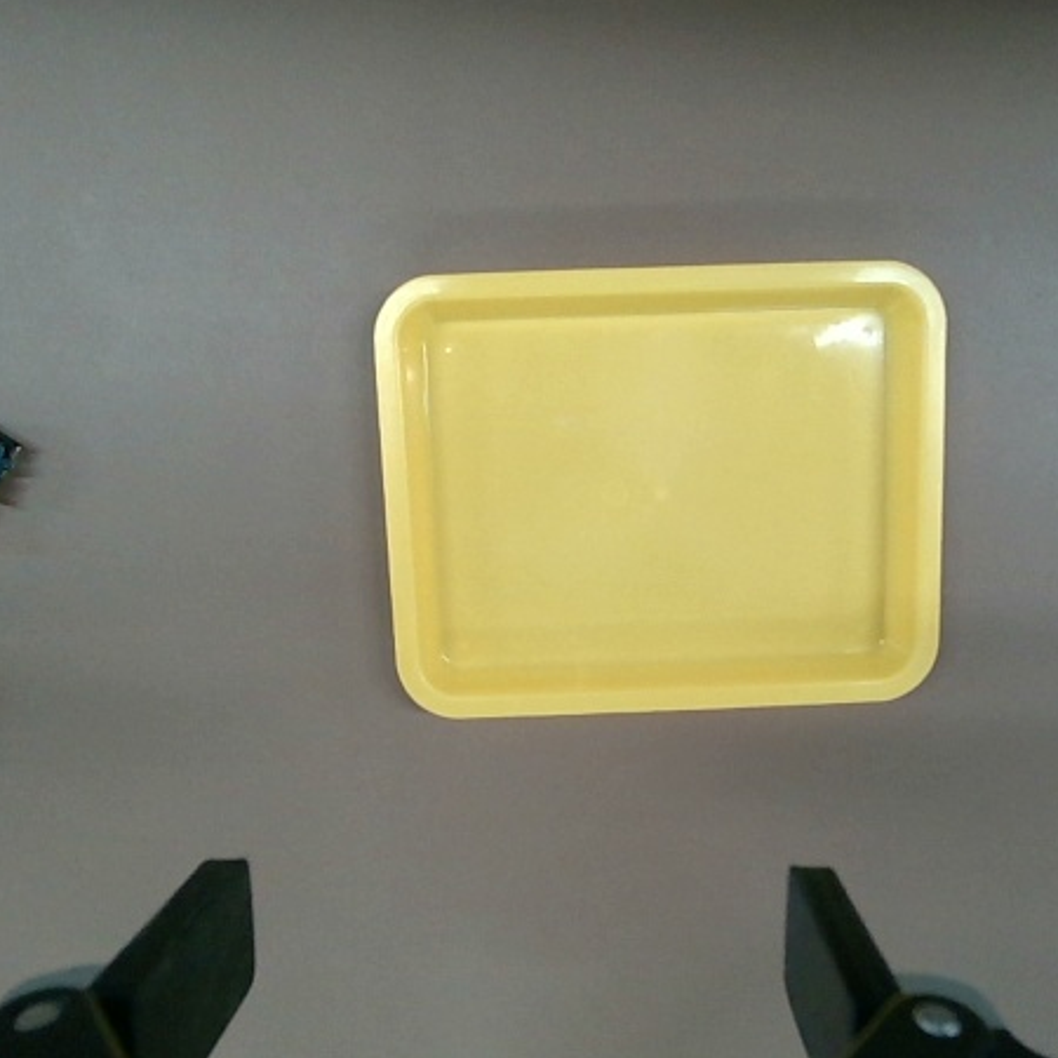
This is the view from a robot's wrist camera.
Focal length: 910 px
Width-wise, the yellow tray comes in at 332mm.
